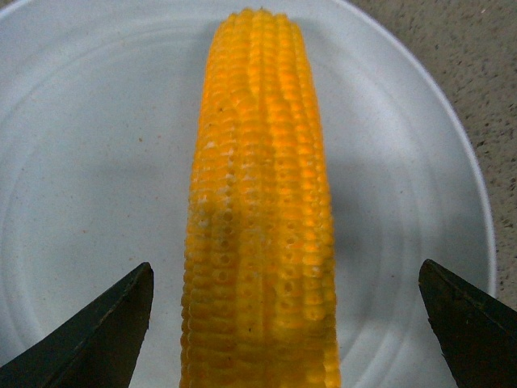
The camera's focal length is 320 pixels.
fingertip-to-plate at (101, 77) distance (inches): 4.5
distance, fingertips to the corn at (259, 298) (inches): 0.7
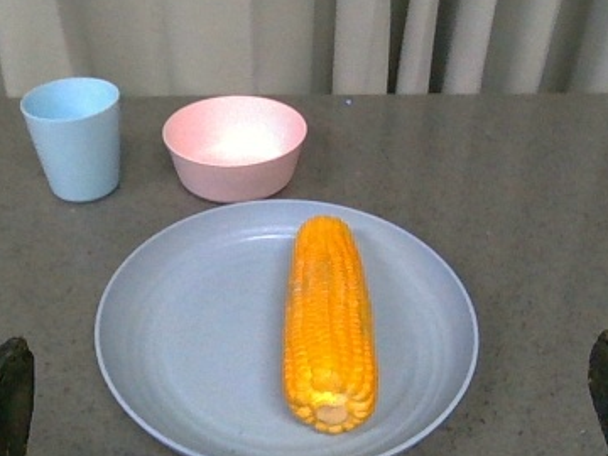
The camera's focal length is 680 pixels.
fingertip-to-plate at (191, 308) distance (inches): 13.4
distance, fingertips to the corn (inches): 9.8
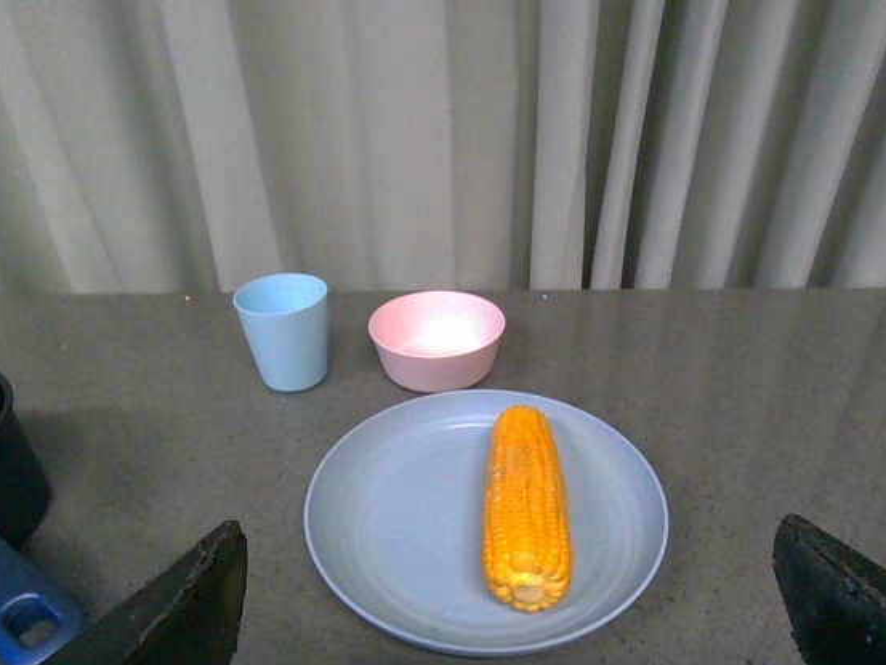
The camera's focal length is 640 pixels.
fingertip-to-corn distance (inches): 9.8
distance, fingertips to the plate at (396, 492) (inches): 13.4
